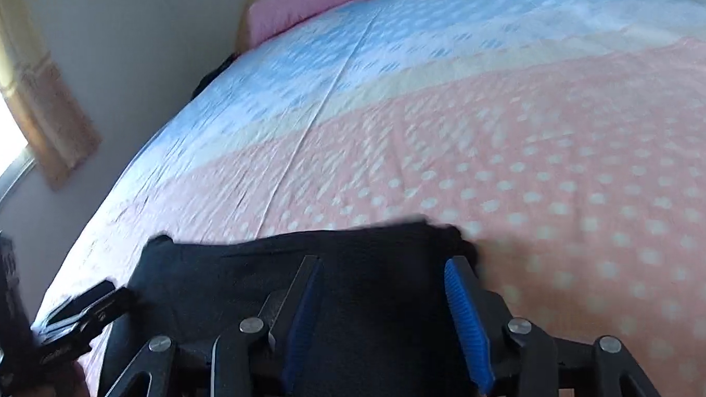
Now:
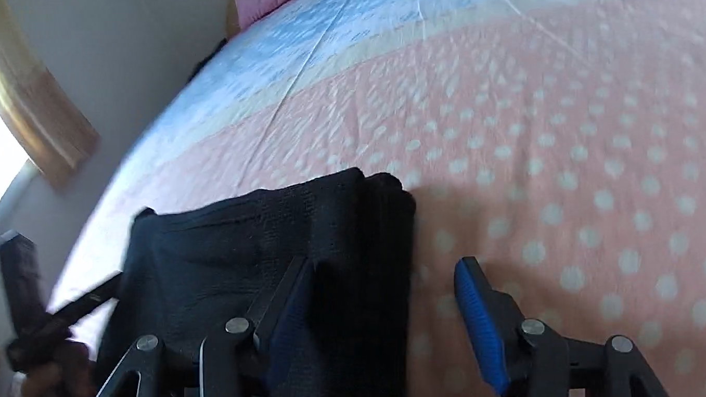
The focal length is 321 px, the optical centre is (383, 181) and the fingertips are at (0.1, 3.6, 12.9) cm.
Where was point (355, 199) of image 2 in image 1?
[429, 253]
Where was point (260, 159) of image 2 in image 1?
[290, 190]
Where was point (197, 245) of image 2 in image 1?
[220, 274]
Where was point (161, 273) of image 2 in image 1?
[176, 299]
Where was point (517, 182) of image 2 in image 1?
[575, 240]
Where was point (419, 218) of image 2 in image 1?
[484, 270]
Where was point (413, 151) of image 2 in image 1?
[469, 200]
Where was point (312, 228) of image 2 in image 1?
[382, 275]
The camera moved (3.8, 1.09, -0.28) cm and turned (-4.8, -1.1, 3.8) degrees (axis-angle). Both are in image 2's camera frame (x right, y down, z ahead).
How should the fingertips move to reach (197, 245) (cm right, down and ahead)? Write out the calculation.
Match in image 1: (220, 274)
Lens distortion: too large to triangulate
Depth ≈ 17.3 cm
Right of the camera ≈ -11.6 cm
Down from the camera ≈ 4.0 cm
Offset = (right, down, depth) − fingertips = (-11.6, 4.0, 17.3) − (0.1, 3.6, 12.9) = (-11.7, 0.4, 4.4) cm
Between the fingers? no
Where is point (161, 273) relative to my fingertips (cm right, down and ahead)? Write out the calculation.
Match in image 1: (176, 299)
Lens distortion: too large to triangulate
Depth ≈ 18.0 cm
Right of the camera ≈ -15.6 cm
Down from the camera ≈ 6.5 cm
Offset = (right, down, depth) − fingertips = (-15.6, 6.5, 18.0) − (0.1, 3.6, 12.9) = (-15.7, 2.9, 5.1) cm
Between the fingers? no
